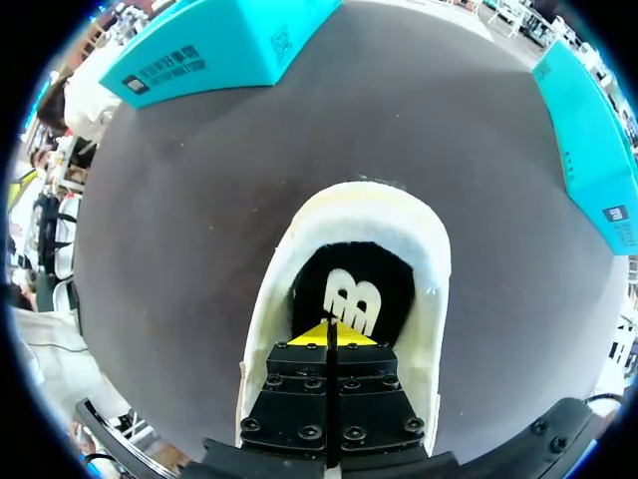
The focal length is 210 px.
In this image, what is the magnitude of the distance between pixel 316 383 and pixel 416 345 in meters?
0.047

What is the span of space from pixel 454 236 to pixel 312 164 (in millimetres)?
137

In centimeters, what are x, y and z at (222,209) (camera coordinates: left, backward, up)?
(10.4, -17.7, 3.5)

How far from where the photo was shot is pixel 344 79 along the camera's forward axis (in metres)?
0.176

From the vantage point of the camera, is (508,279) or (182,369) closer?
(508,279)

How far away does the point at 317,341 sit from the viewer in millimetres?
87

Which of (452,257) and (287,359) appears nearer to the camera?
(287,359)

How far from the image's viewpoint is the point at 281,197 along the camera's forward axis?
0.173 meters

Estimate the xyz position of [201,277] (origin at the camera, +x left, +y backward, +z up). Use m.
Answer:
(0.129, -0.175, -0.032)

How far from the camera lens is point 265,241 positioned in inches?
6.76

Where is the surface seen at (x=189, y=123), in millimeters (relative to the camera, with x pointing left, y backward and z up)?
(185, -190, 158)

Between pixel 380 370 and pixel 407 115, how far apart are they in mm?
209

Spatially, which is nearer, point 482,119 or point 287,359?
point 287,359

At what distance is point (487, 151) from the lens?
0.160 meters

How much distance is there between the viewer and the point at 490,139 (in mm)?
160

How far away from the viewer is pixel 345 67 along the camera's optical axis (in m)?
0.177

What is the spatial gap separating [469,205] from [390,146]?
0.293 feet

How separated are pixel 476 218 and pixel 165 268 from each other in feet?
1.059

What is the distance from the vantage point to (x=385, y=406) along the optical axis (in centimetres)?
5.3

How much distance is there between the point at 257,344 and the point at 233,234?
0.121 metres

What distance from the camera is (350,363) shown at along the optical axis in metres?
0.072

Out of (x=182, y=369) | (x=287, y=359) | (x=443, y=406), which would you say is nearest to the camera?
(x=287, y=359)

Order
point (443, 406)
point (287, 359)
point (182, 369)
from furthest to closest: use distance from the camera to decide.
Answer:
1. point (182, 369)
2. point (443, 406)
3. point (287, 359)
